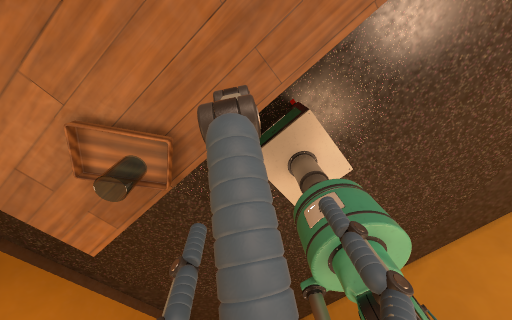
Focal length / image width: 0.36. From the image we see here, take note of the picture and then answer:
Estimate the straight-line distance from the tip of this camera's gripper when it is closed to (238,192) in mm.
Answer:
131

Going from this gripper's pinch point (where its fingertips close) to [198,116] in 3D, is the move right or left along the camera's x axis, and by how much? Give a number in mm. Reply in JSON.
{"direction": "left", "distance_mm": 16}

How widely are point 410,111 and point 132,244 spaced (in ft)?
8.914

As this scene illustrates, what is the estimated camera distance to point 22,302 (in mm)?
1653

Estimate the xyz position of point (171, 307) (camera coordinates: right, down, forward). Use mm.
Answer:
(-53, 92, 123)

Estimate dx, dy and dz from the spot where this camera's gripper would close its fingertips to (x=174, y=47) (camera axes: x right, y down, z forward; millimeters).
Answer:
(-211, -313, 338)

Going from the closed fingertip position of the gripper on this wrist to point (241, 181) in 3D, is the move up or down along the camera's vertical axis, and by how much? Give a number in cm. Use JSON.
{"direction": "up", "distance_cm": 1.7}

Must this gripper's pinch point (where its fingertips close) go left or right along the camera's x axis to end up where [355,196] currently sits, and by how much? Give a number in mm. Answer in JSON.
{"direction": "right", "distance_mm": 359}

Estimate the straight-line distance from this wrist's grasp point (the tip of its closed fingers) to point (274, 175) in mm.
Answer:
1159

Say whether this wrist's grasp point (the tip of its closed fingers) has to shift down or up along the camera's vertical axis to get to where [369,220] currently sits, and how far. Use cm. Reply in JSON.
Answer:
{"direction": "down", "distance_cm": 16.3}

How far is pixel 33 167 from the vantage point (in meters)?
0.629

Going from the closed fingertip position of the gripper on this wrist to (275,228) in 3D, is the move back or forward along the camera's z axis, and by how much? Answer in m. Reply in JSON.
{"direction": "back", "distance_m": 0.129}

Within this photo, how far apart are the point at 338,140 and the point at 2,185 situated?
5.864ft

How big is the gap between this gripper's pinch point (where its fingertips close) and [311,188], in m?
0.695

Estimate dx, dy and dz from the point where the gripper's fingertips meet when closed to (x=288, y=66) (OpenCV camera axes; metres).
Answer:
(0.091, -0.282, 0.376)

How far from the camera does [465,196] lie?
6.415ft

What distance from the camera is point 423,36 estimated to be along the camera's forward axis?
4.280ft

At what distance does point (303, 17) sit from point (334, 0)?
0.083m

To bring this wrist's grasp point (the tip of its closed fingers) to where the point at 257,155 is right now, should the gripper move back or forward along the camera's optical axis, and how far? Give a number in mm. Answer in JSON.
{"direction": "back", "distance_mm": 122}

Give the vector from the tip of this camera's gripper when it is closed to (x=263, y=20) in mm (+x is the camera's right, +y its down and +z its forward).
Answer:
(20, -374, 325)
